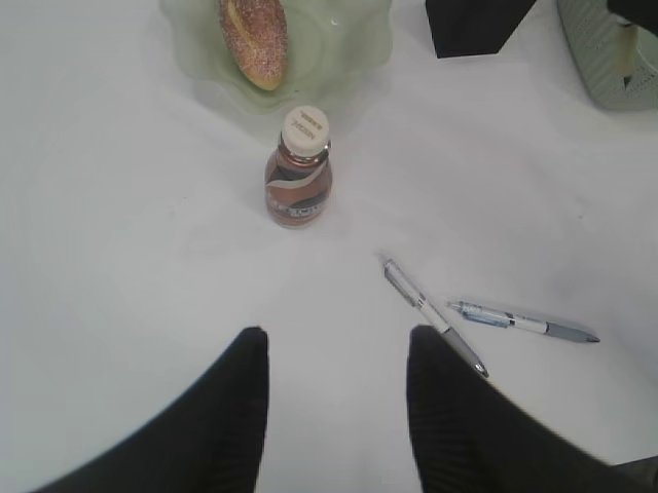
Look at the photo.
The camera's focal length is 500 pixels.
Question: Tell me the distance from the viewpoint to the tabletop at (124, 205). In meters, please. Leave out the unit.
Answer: 0.47

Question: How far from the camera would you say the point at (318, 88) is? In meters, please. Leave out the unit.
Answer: 0.52

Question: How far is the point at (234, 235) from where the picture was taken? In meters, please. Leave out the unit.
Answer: 0.48

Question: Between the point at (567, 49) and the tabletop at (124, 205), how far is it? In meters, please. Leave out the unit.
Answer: 0.50

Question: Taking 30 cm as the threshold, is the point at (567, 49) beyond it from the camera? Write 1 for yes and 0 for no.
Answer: 1

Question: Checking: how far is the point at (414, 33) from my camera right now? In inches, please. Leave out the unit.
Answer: 22

